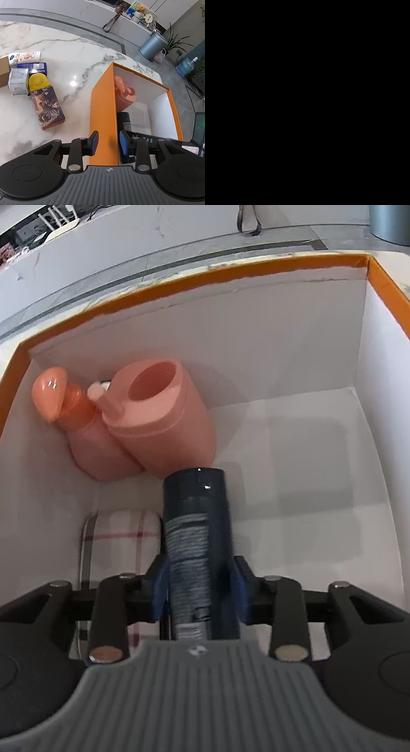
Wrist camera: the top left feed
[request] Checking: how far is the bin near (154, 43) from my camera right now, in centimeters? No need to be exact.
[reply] 137
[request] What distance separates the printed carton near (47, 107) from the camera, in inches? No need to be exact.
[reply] 9
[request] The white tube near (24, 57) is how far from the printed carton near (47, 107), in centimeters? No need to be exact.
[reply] 17
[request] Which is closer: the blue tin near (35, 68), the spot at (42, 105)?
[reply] spot at (42, 105)
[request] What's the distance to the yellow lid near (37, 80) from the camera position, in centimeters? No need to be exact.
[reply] 25
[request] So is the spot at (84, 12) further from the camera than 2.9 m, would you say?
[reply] no
